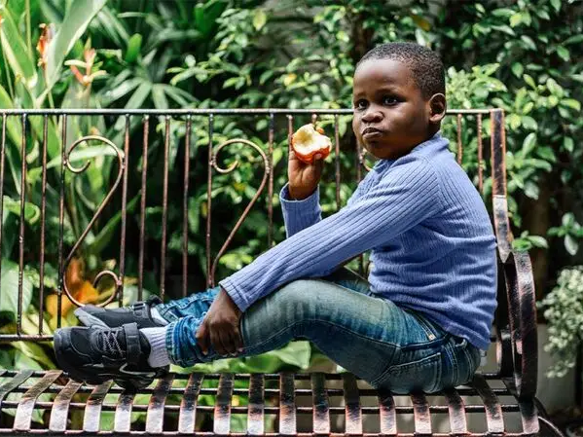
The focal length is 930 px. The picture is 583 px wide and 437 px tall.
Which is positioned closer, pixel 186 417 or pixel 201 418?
pixel 186 417

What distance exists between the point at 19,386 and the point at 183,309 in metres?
0.42

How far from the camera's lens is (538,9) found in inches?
127

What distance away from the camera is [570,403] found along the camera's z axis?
361 centimetres

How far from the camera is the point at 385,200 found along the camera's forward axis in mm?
1948

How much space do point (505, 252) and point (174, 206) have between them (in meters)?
1.60

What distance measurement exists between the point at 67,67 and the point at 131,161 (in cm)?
43

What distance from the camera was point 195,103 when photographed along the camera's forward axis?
347 centimetres

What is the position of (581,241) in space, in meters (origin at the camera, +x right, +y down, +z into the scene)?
(1.17, 0.09, 3.73)

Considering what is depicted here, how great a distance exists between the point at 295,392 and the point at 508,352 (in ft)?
1.91

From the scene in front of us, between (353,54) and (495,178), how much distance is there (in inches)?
48.8

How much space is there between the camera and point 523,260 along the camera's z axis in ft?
6.72

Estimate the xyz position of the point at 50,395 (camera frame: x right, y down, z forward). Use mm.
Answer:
(-653, 479, 2517)

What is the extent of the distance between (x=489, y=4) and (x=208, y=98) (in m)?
1.14

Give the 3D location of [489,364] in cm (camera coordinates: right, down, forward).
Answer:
(75, 56, 354)

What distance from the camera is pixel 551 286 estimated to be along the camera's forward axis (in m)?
3.70

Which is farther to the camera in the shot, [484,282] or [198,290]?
[198,290]

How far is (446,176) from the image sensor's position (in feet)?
6.62

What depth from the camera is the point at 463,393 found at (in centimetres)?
216

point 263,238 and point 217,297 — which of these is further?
point 263,238

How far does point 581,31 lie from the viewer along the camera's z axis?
11.0 ft
